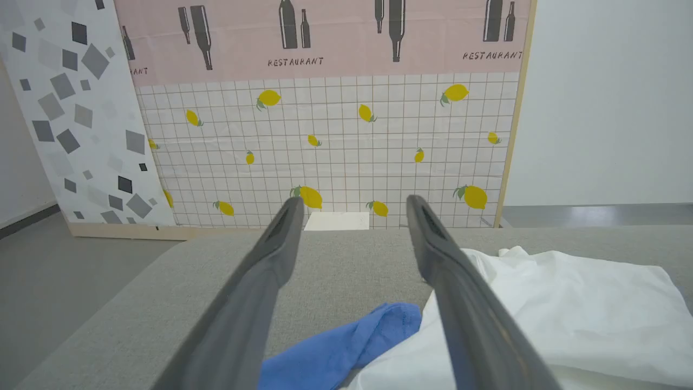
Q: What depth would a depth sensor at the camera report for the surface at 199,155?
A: 94.4 cm
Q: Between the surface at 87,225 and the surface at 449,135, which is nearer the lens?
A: The surface at 449,135
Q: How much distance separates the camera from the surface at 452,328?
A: 6.4 cm
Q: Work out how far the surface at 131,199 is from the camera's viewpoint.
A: 103.6 cm
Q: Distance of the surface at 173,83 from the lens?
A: 84.9 cm
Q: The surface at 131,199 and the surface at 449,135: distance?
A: 123.0 cm
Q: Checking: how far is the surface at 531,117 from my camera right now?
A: 96.6 cm
